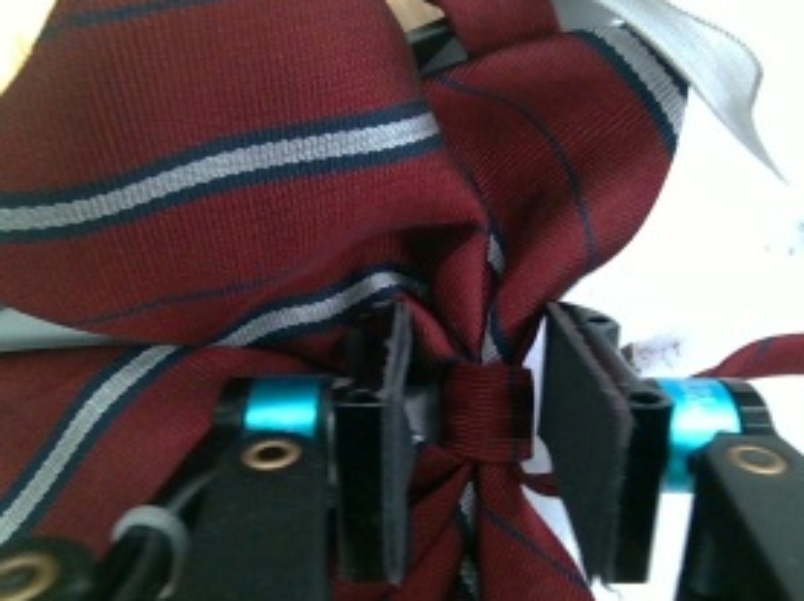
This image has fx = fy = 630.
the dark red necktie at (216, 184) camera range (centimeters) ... 6.9
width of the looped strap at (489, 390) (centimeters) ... 1.2
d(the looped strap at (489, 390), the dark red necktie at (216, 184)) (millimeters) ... 42
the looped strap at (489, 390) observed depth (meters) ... 0.084
